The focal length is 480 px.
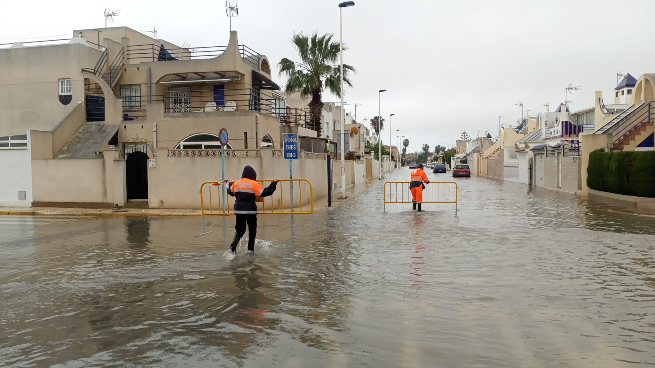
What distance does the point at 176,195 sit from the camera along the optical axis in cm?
1978

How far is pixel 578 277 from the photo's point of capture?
7.68 metres

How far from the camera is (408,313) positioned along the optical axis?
601 cm

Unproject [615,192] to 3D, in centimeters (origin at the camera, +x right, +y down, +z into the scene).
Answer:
(1370, 39, 2275)

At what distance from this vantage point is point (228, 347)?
16.2 ft

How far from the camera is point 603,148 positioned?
25.1 metres

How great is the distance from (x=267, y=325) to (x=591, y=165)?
2473cm

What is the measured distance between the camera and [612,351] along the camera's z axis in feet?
15.5

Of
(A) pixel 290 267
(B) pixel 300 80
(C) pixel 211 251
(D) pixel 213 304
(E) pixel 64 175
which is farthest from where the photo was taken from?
(B) pixel 300 80

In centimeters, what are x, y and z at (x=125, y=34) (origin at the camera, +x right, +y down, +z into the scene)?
(-1255, -932, 2964)

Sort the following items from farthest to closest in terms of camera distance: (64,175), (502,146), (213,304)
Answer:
(502,146) → (64,175) → (213,304)

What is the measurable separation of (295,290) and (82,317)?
2.83m

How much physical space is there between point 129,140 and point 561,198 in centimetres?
2174

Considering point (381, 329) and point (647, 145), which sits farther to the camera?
point (647, 145)

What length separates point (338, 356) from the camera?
4.69 meters

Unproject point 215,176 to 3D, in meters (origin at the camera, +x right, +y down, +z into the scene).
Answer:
(-4.52, -0.29, 19.25)

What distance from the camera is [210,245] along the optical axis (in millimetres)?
11383

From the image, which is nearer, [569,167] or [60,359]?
[60,359]

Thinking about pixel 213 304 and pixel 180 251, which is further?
pixel 180 251

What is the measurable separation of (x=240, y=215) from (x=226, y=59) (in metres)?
15.9

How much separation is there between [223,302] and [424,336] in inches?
110

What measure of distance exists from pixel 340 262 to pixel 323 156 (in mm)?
16678

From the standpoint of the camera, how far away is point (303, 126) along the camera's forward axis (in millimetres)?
30188
